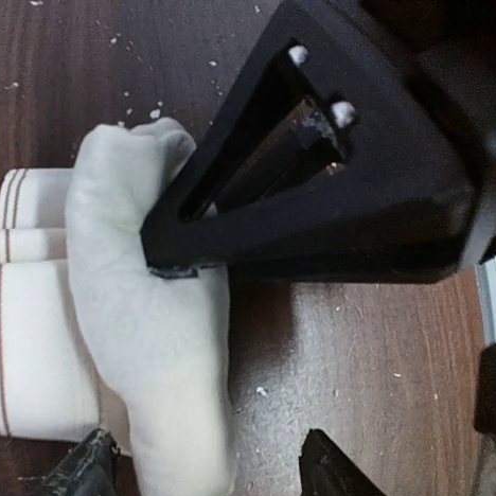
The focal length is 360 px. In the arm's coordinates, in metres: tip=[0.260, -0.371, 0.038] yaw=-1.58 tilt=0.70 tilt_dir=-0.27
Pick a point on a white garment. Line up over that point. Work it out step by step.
White garment: at (141, 350)
Spot straight below the gripper: (207, 449)
Offset right in the image ≈ -0.019 m
Offset up in the image ≈ 0.029 m
Image right, in the arm's axes = (cos(yaw), sin(yaw)) = (cos(-1.58), sin(-1.58)) = (-0.009, -1.000)
Image up, in the arm's axes = (-sin(yaw), cos(yaw)) = (1.000, -0.009)
Move = offset right * image right + offset up * image up = -0.019 * (-0.009, -1.000) + 0.029 * (1.000, -0.009) = (0.029, 0.019) m
Target = tip + move = (0.260, -0.371) + (0.029, 0.019) = (0.289, -0.352) m
Length of the move = sqrt(0.029^2 + 0.019^2) = 0.035 m
Lined up already (within 0.02 m)? 0.035 >= 0.02, so no
